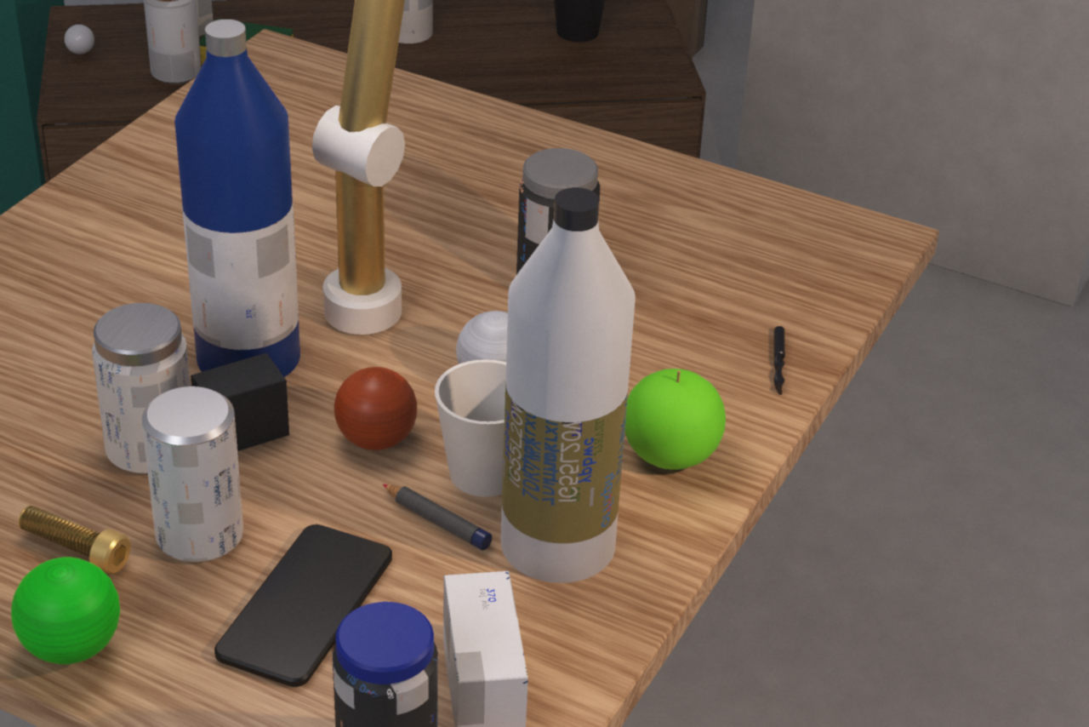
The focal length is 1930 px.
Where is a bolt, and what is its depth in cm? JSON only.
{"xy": [78, 538], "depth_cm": 143.0}
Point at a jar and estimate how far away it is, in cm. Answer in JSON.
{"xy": [385, 668], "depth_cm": 120.4}
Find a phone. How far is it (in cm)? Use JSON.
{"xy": [303, 605], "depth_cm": 140.2}
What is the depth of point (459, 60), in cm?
266.6
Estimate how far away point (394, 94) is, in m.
2.011
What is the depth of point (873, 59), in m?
3.174
